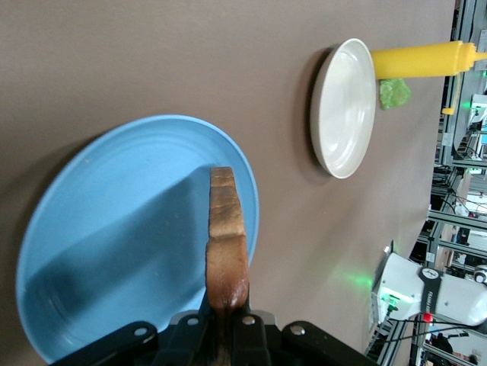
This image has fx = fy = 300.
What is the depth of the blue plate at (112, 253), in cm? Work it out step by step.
True size ~ 18.9 cm
Edges: (19, 262), (256, 194)
Apparent size = sqrt((256 - 19)**2 + (262 - 194)**2) = 247 px
Distance from the camera = focal length * true size / apparent size = 300 * 18.9 / 247 = 23.0 cm
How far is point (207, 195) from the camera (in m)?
0.28
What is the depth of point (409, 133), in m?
0.86
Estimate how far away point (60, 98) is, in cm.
17.8
